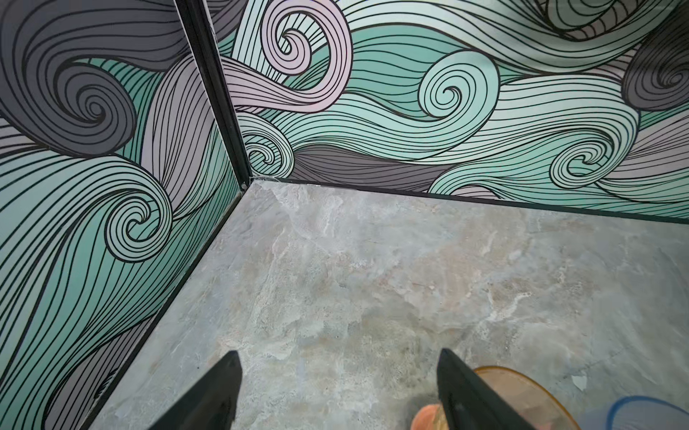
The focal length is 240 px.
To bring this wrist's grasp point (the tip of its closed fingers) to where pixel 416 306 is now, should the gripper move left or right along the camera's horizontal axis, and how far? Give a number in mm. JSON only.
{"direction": "right", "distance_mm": 114}

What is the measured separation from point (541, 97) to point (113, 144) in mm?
667

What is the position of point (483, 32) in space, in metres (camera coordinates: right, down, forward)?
(0.227, -0.276, 0.380)

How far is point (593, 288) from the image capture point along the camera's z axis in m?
0.380

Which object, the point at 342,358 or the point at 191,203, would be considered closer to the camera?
the point at 342,358

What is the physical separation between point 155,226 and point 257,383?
0.925 feet

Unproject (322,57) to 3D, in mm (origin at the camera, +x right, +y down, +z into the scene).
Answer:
(-33, -274, 436)

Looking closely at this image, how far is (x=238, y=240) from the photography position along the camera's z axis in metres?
0.451

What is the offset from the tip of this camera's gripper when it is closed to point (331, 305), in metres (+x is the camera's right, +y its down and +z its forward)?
(-0.014, 0.072, 0.268)

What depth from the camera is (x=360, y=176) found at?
57.6cm

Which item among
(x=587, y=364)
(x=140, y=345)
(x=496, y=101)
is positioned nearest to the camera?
(x=587, y=364)

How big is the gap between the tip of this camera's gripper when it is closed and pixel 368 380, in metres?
0.246

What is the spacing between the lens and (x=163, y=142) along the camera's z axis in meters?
0.389

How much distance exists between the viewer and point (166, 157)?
397mm

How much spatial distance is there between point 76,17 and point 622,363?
0.760 meters

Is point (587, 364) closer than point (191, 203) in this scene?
Yes

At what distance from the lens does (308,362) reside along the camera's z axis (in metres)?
0.311

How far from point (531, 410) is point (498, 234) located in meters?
0.350

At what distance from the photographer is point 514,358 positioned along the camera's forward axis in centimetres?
31.3

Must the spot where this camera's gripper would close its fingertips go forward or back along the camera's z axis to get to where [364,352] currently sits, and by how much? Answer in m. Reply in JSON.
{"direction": "forward", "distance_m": 0.224}

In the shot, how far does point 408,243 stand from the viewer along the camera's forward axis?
443mm

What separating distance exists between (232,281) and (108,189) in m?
0.199

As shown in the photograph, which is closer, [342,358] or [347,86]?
[342,358]

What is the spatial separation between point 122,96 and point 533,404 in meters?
0.526

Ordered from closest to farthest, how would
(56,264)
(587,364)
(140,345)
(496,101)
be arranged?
(56,264)
(587,364)
(140,345)
(496,101)

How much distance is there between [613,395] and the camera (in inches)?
11.24

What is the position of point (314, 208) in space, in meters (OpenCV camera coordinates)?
(-0.055, -0.021, 0.509)
